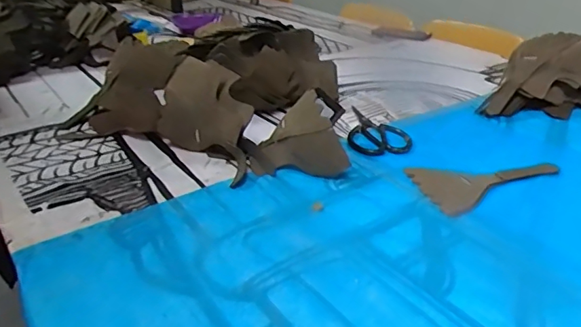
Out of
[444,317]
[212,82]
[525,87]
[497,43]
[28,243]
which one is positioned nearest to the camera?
[444,317]

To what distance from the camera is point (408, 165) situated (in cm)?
73.9

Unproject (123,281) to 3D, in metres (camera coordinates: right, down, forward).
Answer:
(-0.172, 0.122, 0.528)

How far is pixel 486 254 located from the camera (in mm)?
560

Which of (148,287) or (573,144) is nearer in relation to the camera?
(148,287)

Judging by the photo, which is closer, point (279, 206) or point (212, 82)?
point (279, 206)

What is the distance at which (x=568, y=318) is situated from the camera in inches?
18.30

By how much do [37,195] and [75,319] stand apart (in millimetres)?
274

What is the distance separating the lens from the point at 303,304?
0.497m

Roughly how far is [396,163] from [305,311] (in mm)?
328

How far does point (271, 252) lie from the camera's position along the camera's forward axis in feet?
1.875

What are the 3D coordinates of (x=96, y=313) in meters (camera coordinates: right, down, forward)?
(-0.185, 0.144, 0.487)

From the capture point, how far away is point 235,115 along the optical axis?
28.47 inches

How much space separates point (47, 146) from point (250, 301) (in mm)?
501

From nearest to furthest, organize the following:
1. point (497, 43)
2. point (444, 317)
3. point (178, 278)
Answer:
point (444, 317) < point (178, 278) < point (497, 43)

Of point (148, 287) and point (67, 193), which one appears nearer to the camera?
point (148, 287)

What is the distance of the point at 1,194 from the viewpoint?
689 mm

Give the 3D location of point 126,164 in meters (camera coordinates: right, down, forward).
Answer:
(-0.248, 0.002, 0.773)

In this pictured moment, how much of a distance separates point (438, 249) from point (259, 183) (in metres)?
0.257

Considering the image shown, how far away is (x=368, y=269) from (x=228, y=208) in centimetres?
20.3

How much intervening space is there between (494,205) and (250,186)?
318mm

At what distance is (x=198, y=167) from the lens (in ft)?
2.504

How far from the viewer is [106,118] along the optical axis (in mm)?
795
